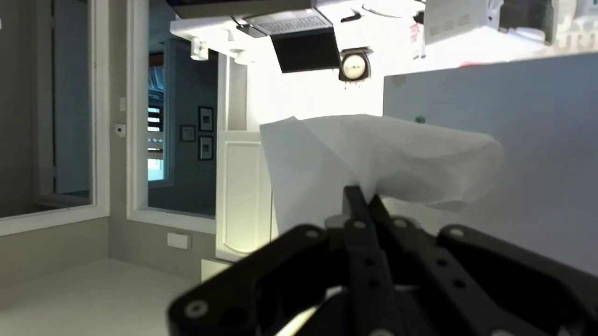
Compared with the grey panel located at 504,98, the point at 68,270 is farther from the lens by 2.50 meters.
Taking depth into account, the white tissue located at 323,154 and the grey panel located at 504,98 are 0.18 meters apart.
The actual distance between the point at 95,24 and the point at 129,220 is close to 1.83 meters.
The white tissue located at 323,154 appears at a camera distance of 0.17 meters.
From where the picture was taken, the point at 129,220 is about 2.99 meters away.
